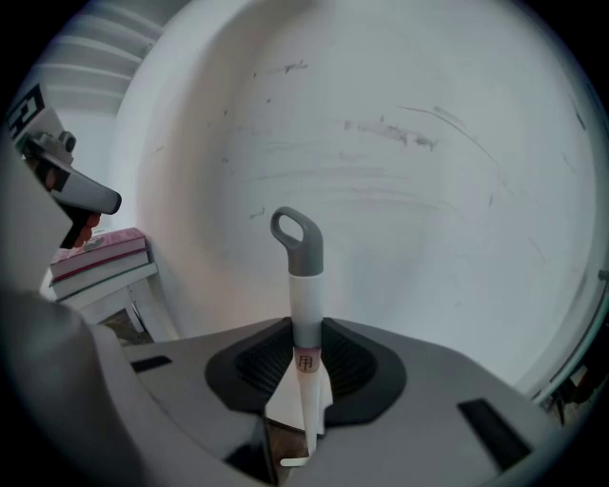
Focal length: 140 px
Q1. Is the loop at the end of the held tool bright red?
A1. No, the loop at the end of the held tool is grey.

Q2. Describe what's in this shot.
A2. A fisheye wrist view shows a gripper holding a white and grey tool with a looped end in front of a scuffed white surface, with a couple of books and another gripper-like device off to the left.

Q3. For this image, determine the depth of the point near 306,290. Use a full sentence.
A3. Seen from the camera, the point near 306,290 lies at a depth of 3.6 in.

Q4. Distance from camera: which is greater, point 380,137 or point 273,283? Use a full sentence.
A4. Measured from the camera, the farther of point 380,137 and point 273,283 is point 273,283.

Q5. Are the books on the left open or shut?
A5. The books on the left are shut.

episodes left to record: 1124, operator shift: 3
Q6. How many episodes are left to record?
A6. There are 1124 episodes left to record.

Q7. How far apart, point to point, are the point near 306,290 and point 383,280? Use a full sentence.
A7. Taking depth into account, the point near 306,290 and point 383,280 are 3.2 in apart.

